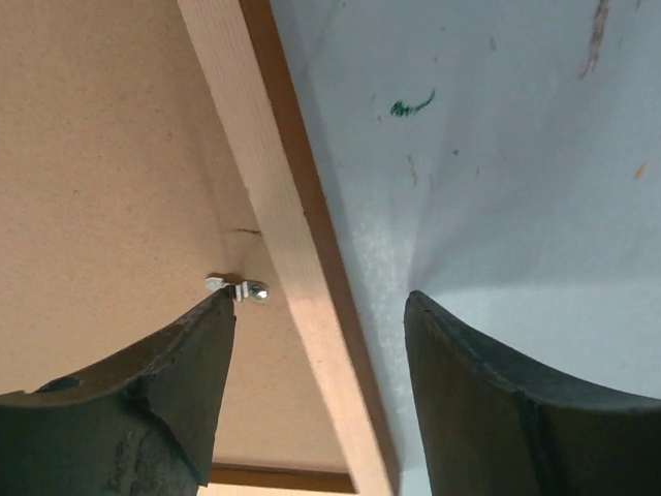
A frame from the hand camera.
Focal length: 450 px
Question: Which lies at the greater depth: the spot at pixel <543, 290> or the green scribble near <411, 104>?
Answer: The spot at pixel <543, 290>

Question: Which lies at the greater depth: the spot at pixel <348, 404> or the spot at pixel <517, 456>?
Answer: The spot at pixel <348, 404>

Question: Which lies at the greater depth: the spot at pixel <342, 45> or the spot at pixel <375, 238>?
Answer: The spot at pixel <375, 238>

Question: Which lies at the greater depth: the spot at pixel <254, 79> or the spot at pixel <514, 240>?
Answer: The spot at pixel <514, 240>

Question: How much distance lies between the spot at pixel <254, 79> and the green scribble near <411, 104>, point to point? Report lengths in centimetres. No need to be exact. Don't use digits.
Answer: Four centimetres

Question: How far is the spot at pixel <543, 290> to the spot at pixel <342, 45>? Report lengths in centimetres. No need to be exact. Don't use digits.
Answer: Ten centimetres

